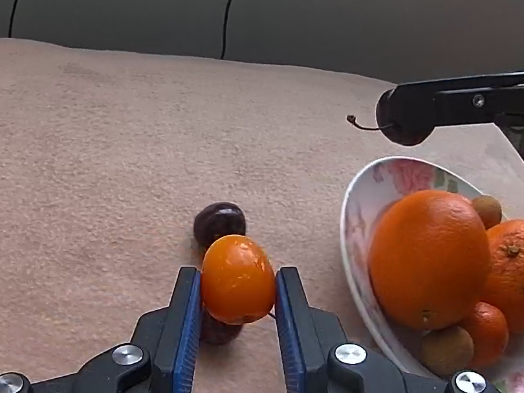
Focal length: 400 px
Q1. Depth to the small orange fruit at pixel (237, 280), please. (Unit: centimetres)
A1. about 11.4 centimeters

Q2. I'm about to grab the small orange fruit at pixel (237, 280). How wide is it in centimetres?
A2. about 2.2 centimeters

